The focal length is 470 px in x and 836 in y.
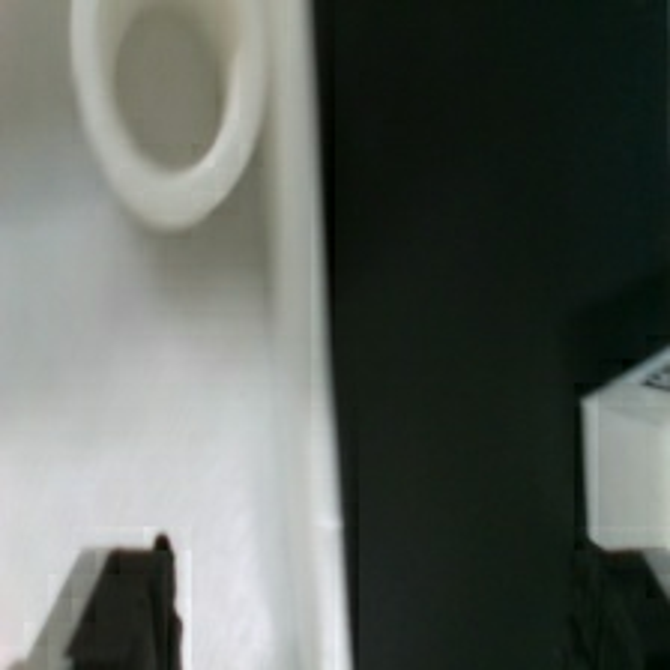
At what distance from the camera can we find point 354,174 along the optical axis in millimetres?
136

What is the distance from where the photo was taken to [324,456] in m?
0.14

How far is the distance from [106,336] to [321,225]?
0.06 metres

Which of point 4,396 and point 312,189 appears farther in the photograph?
point 312,189

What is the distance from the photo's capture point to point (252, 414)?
5.01 inches

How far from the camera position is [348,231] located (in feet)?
0.45

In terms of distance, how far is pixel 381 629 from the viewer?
14.5cm

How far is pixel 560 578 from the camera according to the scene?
172 millimetres

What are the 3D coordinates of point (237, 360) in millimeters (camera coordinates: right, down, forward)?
(-27, 5, 125)

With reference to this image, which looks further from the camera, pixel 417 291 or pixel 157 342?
pixel 417 291

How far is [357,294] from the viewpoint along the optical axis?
13.7cm

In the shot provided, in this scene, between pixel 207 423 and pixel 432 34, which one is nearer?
pixel 207 423

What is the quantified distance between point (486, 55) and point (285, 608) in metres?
0.11

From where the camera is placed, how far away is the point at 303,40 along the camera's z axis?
128 millimetres

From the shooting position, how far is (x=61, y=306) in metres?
0.11

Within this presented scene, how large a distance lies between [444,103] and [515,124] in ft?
0.09

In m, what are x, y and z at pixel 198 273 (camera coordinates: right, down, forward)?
(-0.036, -0.008, 0.120)

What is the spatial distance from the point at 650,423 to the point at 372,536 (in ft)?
0.29

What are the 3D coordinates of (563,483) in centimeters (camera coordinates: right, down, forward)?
(8.0, 3.1, 17.0)

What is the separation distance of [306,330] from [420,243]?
39 millimetres
